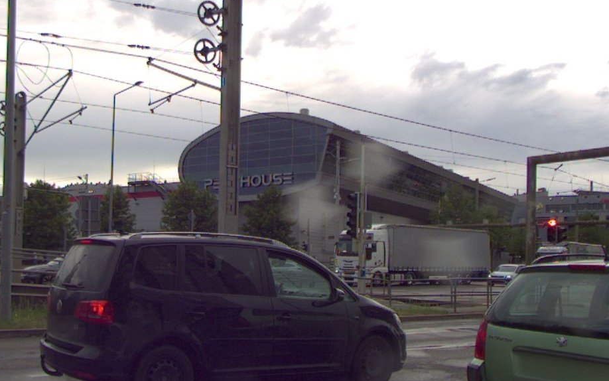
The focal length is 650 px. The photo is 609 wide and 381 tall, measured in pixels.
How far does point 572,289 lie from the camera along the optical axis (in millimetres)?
5020

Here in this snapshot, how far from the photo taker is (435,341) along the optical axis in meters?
11.7

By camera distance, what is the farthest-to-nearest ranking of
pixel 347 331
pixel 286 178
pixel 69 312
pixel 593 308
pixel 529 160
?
pixel 286 178
pixel 529 160
pixel 347 331
pixel 69 312
pixel 593 308

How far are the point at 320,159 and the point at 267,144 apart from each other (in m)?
7.05

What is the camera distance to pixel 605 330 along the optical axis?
4.73 m

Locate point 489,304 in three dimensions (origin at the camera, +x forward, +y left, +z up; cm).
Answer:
(533, -139, -86)

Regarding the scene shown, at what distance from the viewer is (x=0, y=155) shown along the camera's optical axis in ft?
36.1

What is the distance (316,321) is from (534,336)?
2.53 meters

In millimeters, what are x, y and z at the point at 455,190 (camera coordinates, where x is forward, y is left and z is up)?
(77041, -16256, -157)

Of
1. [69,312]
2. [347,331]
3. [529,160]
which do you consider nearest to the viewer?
[69,312]

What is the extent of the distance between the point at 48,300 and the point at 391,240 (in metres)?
40.8

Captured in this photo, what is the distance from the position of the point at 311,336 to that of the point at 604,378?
2947 millimetres

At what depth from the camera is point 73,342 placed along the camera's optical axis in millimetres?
5240

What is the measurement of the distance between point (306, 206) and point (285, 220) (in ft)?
42.9

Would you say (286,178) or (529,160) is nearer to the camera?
(529,160)

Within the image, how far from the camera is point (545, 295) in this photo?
588cm

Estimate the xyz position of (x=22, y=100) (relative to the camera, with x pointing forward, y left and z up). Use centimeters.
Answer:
(2389, 1077, 337)

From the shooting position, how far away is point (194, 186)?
69.8m

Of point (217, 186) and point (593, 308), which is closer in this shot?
point (593, 308)

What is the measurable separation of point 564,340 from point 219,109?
1138 cm

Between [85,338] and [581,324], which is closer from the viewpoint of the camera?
[581,324]

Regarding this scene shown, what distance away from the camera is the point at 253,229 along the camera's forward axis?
219ft

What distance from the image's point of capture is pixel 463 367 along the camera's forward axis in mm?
5293
